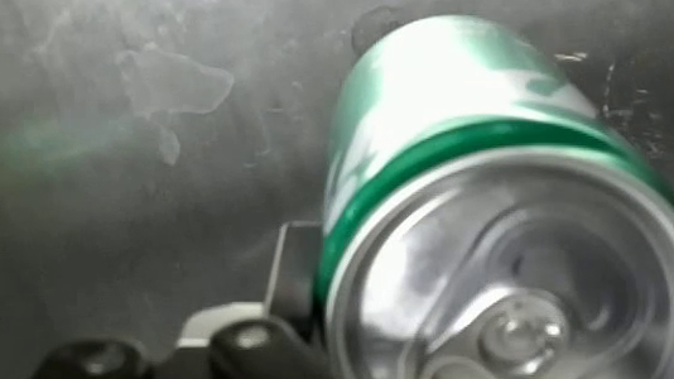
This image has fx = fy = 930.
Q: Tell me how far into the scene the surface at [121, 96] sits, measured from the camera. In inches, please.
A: 10.9
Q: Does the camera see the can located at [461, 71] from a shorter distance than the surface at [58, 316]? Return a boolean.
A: true
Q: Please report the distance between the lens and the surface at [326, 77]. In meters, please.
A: 0.267
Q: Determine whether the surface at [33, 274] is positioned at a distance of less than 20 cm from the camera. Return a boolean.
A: false
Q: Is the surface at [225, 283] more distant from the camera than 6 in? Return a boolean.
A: true
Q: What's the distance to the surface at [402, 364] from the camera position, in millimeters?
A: 142
